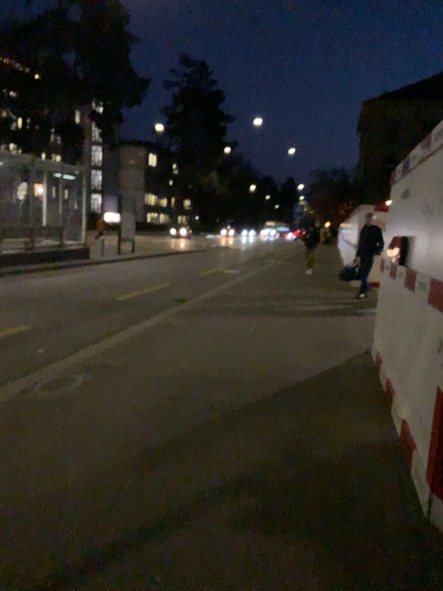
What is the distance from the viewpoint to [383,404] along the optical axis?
4.05 meters

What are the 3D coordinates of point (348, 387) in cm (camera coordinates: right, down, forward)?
(114, 88, 443)

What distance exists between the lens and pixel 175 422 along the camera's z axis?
3457 mm

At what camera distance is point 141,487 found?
258cm

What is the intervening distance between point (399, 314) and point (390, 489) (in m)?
1.56

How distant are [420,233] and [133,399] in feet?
8.40

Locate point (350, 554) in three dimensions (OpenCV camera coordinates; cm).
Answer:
(56, 114, 214)

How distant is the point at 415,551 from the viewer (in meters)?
2.18

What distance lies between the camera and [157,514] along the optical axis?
7.67 ft

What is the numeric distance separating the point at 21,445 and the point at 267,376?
2.34 metres

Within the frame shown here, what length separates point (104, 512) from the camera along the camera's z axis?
7.64 ft

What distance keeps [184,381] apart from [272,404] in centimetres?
88

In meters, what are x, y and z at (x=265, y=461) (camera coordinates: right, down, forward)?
(0.26, 1.02, 2.94)

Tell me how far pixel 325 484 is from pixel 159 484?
0.90 metres

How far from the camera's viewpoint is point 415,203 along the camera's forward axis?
3932mm

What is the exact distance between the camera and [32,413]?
11.5 ft

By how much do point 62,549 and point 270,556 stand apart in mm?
869

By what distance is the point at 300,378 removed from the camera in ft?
15.2
